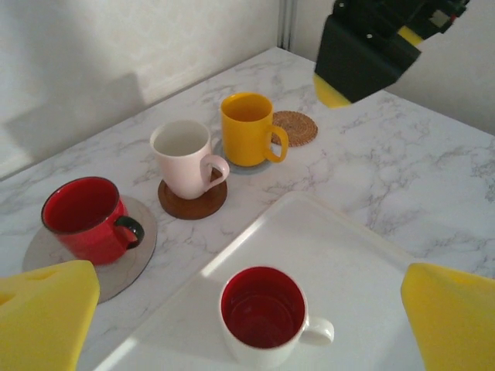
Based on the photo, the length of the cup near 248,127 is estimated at 5 in.
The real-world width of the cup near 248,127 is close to 3 in.
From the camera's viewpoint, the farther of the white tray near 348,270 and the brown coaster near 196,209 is the brown coaster.
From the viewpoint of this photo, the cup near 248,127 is 17 in away.
